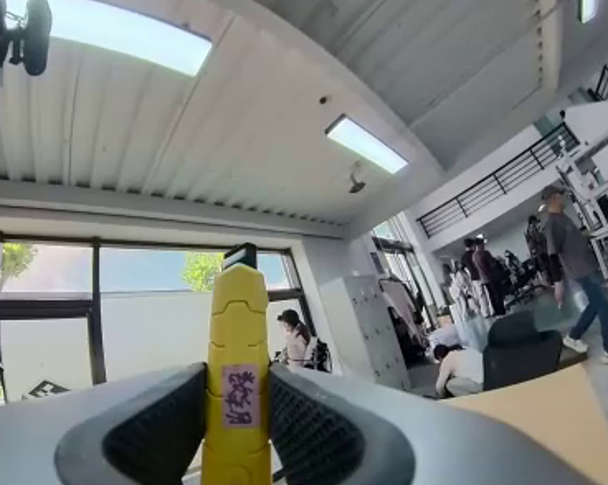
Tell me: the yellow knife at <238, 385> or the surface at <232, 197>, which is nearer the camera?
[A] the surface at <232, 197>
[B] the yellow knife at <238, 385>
[B]
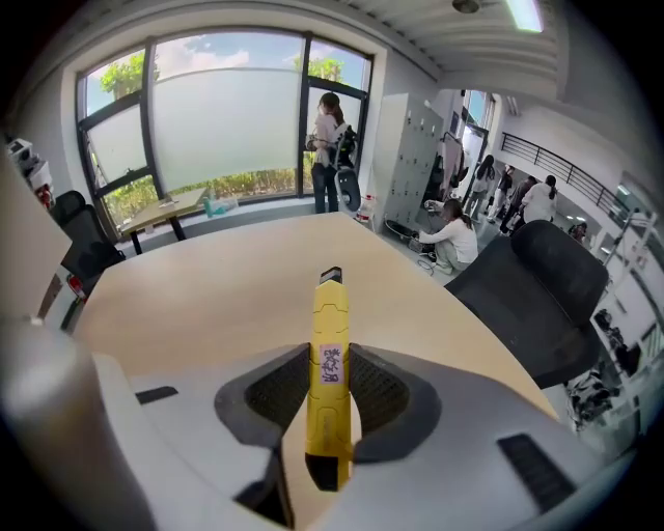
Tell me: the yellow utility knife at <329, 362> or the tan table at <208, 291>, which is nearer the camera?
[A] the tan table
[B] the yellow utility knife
[B]
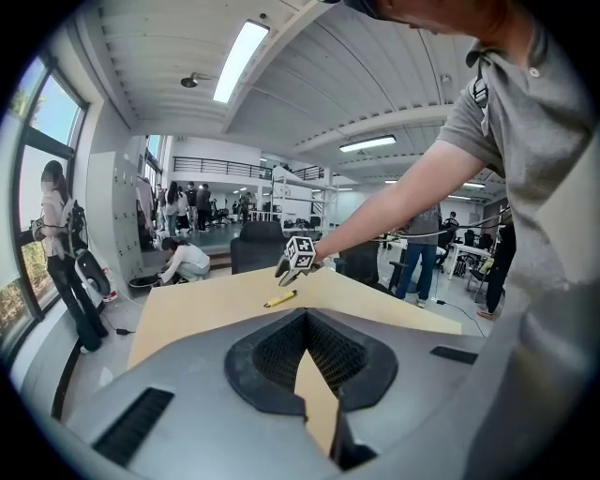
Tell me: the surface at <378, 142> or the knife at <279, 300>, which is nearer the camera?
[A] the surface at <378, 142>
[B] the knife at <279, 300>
[B]
